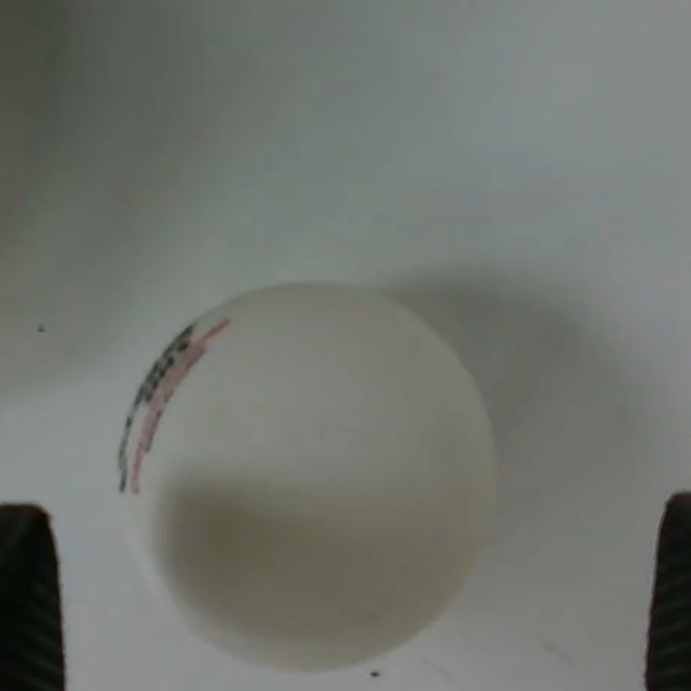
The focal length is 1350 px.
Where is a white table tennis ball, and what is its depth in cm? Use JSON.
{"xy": [307, 458], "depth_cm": 12.8}
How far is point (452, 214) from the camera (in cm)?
16.1
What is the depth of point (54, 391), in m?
0.17
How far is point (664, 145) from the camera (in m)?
0.16
